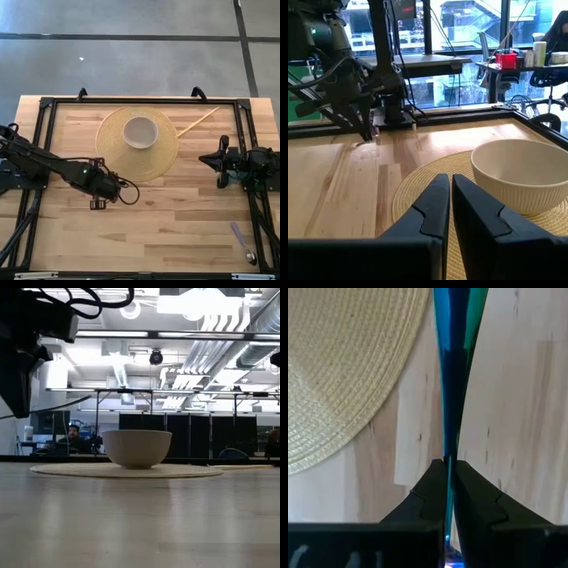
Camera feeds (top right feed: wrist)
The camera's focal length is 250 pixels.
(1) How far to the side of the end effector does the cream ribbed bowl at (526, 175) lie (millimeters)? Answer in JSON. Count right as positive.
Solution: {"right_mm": 152}
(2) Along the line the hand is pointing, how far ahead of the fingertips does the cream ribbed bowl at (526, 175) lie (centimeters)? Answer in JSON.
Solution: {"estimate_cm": 27.8}
